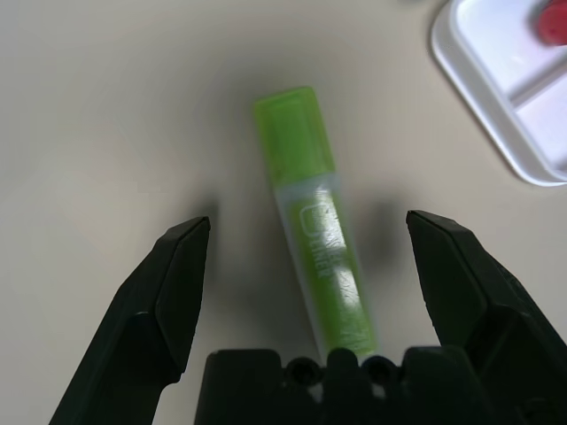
distance the highlighter at (314,240) to the point at (136,297): 7.3 cm
the point at (19,178) → the point at (73,318) length: 6.1 cm
d(the point at (382,20), the point at (376,59)): 1.5 cm
the highlighter at (314,240) z distance from camera: 13.5 cm
the point at (19,178) depth value: 13.9 cm
less depth (the point at (376,59) vs the point at (136,297)): the point at (136,297)
est. distance the point at (204,127) to the point at (446,310): 10.5 cm
